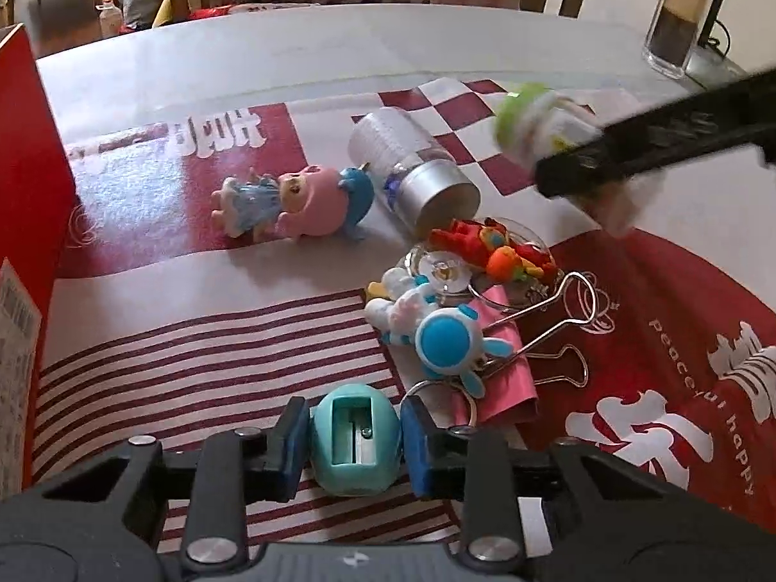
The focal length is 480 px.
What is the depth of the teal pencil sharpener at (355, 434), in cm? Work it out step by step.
Real size ≈ 3.3 cm
Opposite edges: (355, 383), (355, 496)
Size in pixels = 496 − 383 = 113 px
Distance = focal length × real size ÷ size in pixels = 480 × 3.3 ÷ 113 = 14.0 cm
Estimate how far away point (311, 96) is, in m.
0.316
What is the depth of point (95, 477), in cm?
7.9
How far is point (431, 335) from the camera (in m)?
0.167
